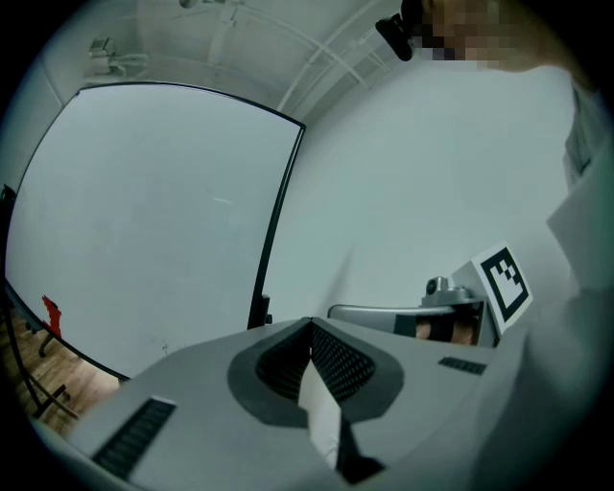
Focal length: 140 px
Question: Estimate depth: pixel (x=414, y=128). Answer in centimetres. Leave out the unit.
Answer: 57.6

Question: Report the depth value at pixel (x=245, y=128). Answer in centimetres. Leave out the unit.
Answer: 34.7

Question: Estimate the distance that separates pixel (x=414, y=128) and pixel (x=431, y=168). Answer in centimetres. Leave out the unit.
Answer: 32.5

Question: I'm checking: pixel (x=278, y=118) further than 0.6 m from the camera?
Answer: nope

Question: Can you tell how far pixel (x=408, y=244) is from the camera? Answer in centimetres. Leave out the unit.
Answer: 53.1

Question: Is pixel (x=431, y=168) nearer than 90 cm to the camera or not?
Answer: yep

